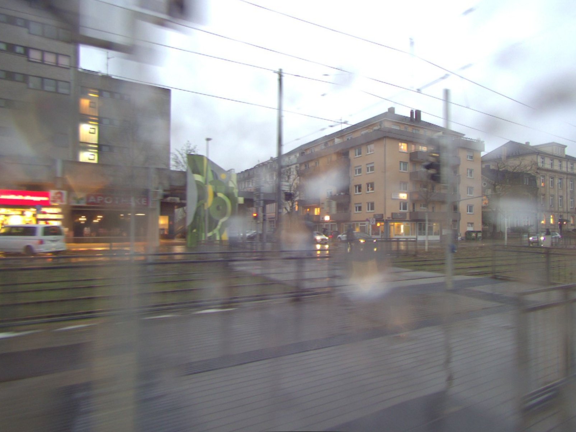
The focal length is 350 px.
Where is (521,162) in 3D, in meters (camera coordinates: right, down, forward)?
(47.49, -10.42, 69.52)

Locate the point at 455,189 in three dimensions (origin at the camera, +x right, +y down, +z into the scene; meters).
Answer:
(26.32, -3.93, 54.16)

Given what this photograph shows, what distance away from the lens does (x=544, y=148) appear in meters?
72.4

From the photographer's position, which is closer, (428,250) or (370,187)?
(428,250)

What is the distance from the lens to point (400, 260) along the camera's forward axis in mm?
15391

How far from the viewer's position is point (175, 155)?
40.4 meters

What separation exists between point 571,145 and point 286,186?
10682mm

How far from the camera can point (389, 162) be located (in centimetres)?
4910

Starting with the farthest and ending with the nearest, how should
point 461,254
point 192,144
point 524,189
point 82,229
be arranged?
point 524,189
point 192,144
point 82,229
point 461,254

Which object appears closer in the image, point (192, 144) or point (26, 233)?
point (26, 233)

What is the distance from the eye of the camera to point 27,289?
8350mm

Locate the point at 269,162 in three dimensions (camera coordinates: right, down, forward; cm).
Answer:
(-78, -221, 1549)

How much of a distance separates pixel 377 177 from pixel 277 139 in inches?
1456

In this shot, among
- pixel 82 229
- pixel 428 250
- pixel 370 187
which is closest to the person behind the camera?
pixel 428 250

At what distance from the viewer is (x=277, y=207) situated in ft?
51.3

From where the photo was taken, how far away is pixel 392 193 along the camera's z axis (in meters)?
49.2

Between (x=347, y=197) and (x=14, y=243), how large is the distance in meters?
42.1

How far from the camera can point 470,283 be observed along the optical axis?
8.16m

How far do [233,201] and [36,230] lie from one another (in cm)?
1625

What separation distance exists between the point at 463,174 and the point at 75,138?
55.5 metres

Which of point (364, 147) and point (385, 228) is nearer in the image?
point (385, 228)

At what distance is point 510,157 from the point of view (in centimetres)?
7197

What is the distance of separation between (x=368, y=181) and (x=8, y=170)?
40.7 m
